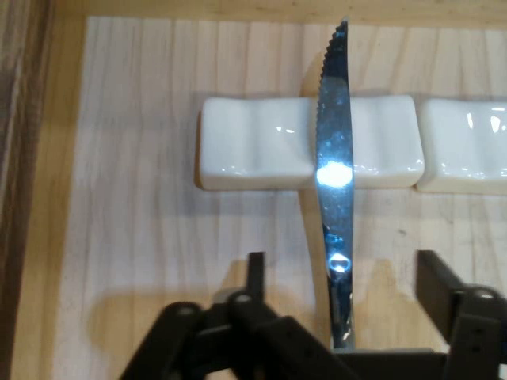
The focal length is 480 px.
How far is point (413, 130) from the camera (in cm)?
22.8
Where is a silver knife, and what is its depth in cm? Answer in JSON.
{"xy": [335, 160], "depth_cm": 22.2}
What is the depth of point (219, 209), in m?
0.24
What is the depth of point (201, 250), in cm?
23.3
